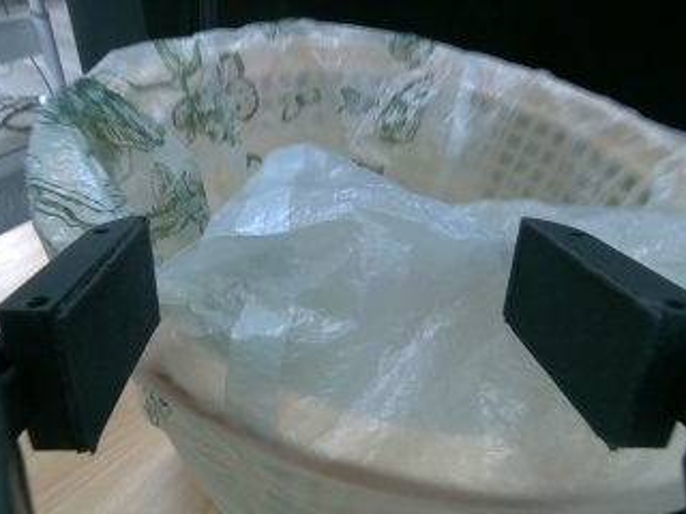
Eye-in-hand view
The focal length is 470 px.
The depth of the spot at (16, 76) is 214.5 centimeters.
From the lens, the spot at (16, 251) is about 45.9 centimeters away.
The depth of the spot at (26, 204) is 146.8 centimeters.
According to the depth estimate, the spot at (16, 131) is 178.0 centimeters from the camera.
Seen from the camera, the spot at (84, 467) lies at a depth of 31.5 centimeters.
